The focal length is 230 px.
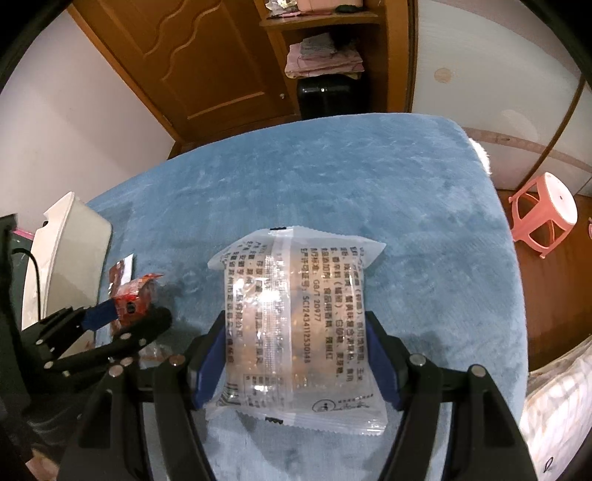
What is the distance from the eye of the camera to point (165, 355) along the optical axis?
0.16 metres

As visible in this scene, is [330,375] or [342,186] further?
[342,186]

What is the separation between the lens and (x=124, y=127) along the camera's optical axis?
0.83 m

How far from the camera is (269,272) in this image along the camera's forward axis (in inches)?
4.10

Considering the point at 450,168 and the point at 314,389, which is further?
the point at 450,168

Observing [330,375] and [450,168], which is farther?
[450,168]

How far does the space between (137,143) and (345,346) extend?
4.747 feet

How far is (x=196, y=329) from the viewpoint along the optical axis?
0.526 ft

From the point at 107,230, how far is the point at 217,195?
0.598 feet

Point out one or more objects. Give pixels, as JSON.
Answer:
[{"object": "clear pack", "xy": [296, 333]}]

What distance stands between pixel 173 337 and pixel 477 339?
234 millimetres

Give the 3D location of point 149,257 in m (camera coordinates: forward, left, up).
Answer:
(0.198, 0.152, -0.003)

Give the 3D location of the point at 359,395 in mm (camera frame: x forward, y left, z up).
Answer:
(86, -29, -64)

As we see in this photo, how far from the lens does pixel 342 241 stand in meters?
0.12

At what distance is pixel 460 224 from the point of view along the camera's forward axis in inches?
5.41

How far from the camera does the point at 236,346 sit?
0.309ft

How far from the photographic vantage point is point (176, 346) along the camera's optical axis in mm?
159

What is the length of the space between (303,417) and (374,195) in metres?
0.15
